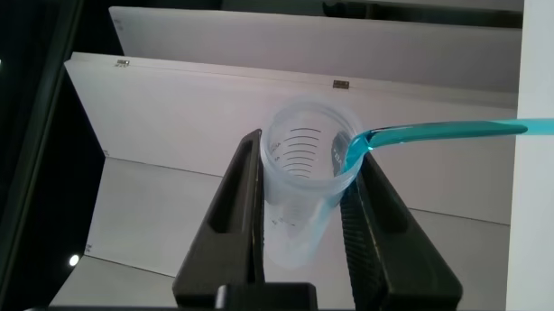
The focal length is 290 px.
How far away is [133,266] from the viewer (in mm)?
1133

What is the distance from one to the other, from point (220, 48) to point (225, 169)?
1.453 feet

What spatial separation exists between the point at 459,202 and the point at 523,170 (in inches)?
29.44

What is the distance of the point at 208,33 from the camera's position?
1.035 metres

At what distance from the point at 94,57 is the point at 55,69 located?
1.199 metres

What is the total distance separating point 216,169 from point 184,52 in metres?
0.458

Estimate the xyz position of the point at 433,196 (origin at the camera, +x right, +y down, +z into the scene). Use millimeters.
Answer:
(496, 129, 932)

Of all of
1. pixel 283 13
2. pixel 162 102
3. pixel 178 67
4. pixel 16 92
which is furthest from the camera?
pixel 16 92

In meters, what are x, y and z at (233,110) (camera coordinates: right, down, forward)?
(-0.139, -0.142, 0.920)

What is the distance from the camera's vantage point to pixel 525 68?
294mm

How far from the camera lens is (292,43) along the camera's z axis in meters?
0.994

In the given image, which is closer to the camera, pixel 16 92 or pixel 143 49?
pixel 143 49

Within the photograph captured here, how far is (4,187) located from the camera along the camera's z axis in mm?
1972

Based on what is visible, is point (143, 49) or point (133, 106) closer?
point (133, 106)

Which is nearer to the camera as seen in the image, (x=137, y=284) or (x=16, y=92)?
(x=137, y=284)

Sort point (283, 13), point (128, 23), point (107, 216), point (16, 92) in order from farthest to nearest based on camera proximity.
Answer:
1. point (16, 92)
2. point (283, 13)
3. point (107, 216)
4. point (128, 23)

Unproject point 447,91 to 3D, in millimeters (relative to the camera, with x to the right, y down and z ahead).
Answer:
(446, -167, 763)

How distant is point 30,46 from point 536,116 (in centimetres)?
249.4

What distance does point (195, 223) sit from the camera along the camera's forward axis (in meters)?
1.108

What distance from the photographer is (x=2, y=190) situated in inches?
77.33

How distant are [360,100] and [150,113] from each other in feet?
2.298

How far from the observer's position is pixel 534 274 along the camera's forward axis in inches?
9.66

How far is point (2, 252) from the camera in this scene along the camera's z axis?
181.0cm
